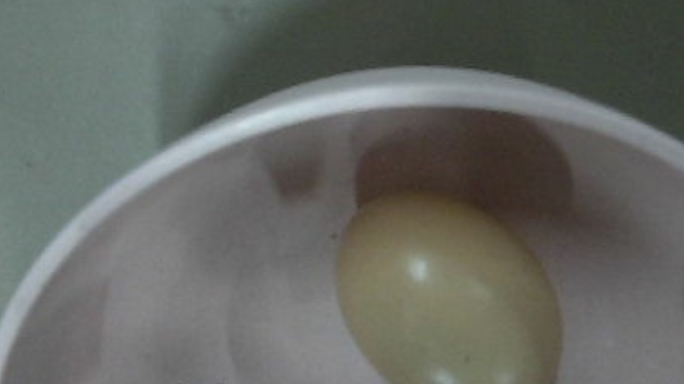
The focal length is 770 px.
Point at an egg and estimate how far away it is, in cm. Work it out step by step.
Location: (449, 304)
Opposite edges: (347, 229), (553, 383)
Size in pixels = √((553 - 347)² + (383 - 229)²) = 257 px
Actual size ≈ 5.5 cm
Distance from the camera = focal length · actual size / size in pixels = 770 · 5.5 / 257 = 16.5 cm
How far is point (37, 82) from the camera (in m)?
0.178
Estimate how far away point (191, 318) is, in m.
0.180
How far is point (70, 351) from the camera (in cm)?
14.2
